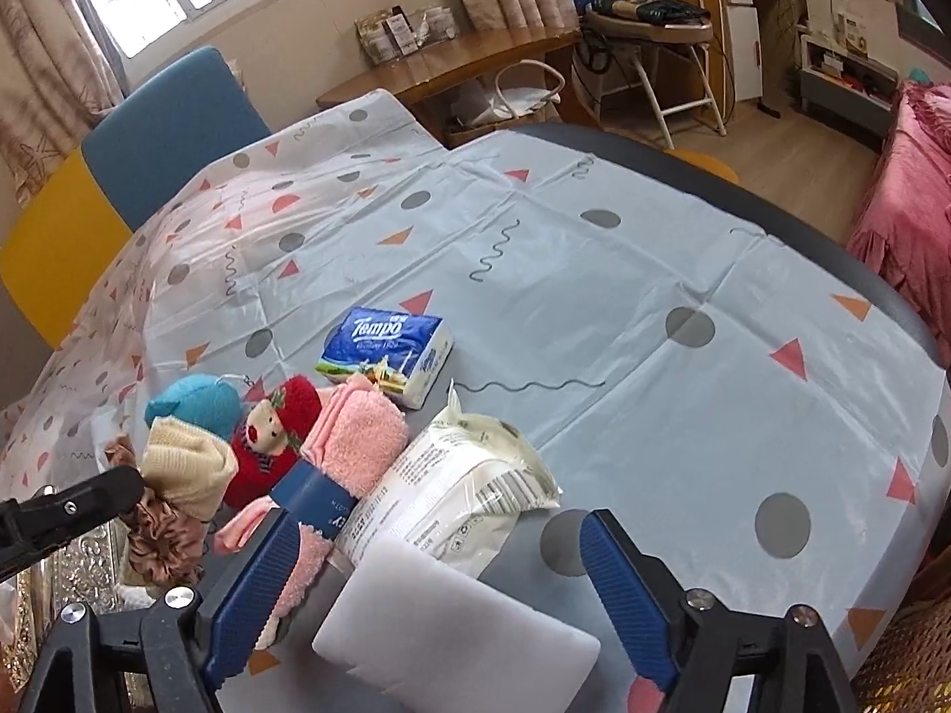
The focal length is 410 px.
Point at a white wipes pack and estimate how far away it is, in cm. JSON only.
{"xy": [455, 492], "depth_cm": 16.5}
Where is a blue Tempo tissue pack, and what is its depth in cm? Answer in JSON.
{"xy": [388, 348], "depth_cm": 23.8}
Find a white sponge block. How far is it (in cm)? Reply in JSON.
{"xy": [455, 647], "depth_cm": 12.9}
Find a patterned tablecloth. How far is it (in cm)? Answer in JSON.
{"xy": [650, 304], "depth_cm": 22.0}
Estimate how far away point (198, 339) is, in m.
0.36
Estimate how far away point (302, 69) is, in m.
0.86
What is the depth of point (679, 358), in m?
0.20
